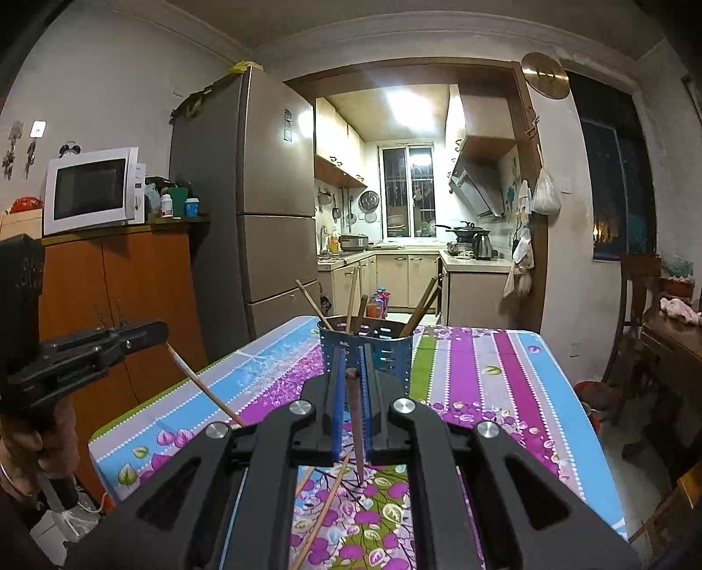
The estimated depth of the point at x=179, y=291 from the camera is 36.6 inches.
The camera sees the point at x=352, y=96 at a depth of 81.3 inches.
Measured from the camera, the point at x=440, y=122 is 102.2 inches away.
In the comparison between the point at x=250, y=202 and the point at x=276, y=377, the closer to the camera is the point at x=276, y=377.
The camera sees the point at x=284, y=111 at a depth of 41.8 inches.
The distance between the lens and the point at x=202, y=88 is 45.4 inches.
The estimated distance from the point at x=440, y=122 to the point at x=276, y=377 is 126.7 inches.
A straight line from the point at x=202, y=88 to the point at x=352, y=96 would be 56.2 inches long.
